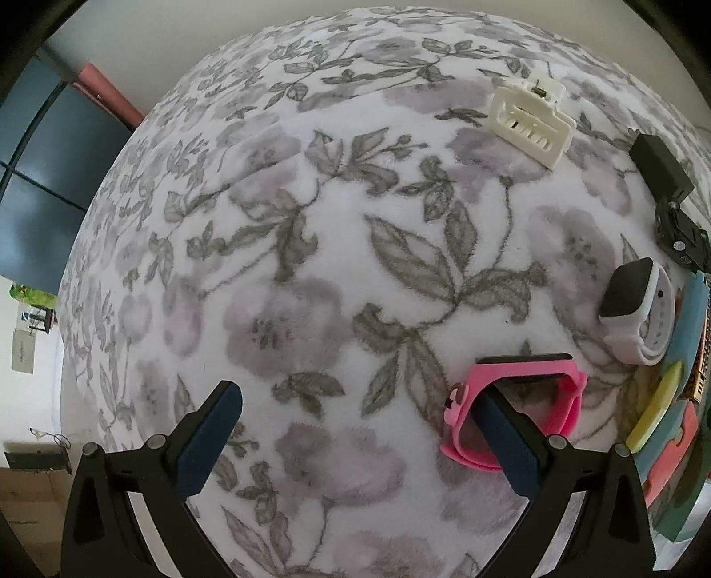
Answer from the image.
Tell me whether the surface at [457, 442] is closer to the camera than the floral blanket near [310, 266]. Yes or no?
Yes.

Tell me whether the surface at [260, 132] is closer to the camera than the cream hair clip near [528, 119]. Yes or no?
No.

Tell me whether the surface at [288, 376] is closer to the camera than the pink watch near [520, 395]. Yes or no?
No.

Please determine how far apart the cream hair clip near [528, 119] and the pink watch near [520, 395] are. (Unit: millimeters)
167 mm.

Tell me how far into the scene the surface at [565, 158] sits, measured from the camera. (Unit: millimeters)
117 mm.

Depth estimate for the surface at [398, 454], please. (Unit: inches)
4.4 in.

